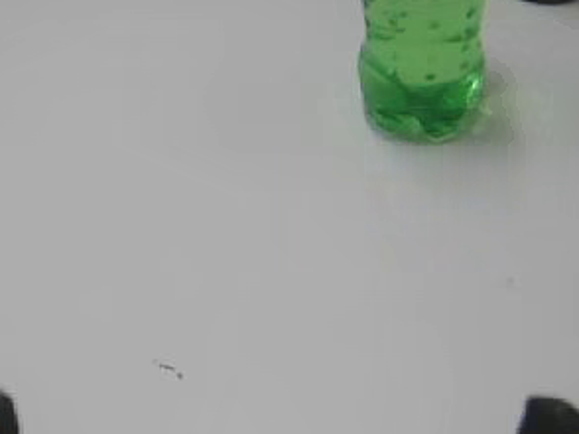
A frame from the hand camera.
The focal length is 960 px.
From the camera, how far is point (329, 241)?
about 44.6 centimeters

Which of point (282, 148) or point (361, 330) is the shorter distance from the camera?
point (361, 330)

Say which is more distant from the camera: point (335, 22) or point (272, 324).
point (335, 22)

